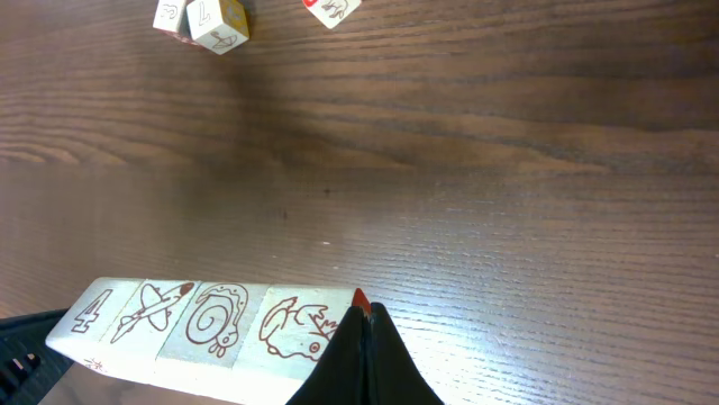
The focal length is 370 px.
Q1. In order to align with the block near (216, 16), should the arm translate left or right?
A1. left

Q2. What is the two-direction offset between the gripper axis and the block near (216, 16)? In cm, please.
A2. Left 9.9 centimetres and up 8.3 centimetres.

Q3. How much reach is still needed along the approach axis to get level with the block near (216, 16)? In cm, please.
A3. Approximately 21.2 centimetres.

